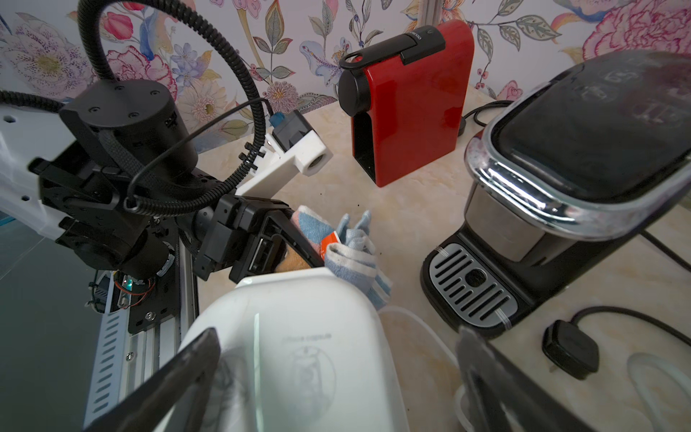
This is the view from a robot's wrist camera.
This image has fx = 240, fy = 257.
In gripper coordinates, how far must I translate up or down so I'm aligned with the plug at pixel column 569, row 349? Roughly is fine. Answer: 14 cm down.
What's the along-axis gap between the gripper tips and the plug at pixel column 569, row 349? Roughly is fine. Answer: ~10 cm.
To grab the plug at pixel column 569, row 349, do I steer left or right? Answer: Right.
